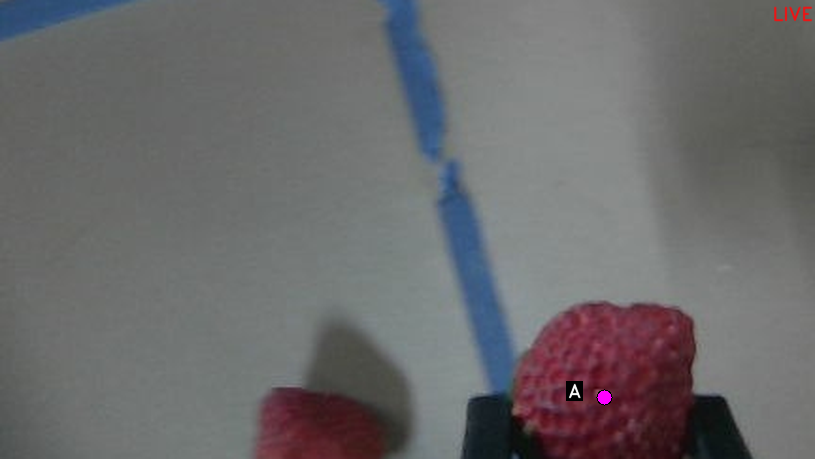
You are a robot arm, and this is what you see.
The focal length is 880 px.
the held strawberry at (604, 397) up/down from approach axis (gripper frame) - up 2.0 centimeters
